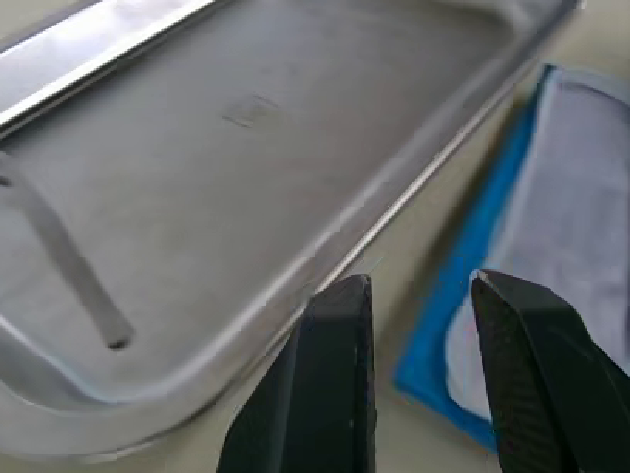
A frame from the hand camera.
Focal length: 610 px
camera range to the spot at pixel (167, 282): 21.0cm.
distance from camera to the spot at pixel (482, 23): 29.4cm.
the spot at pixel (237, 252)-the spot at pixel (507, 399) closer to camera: The spot at pixel (507, 399).
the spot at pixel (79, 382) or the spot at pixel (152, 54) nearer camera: The spot at pixel (79, 382).
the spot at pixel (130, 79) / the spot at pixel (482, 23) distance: 17.7cm.
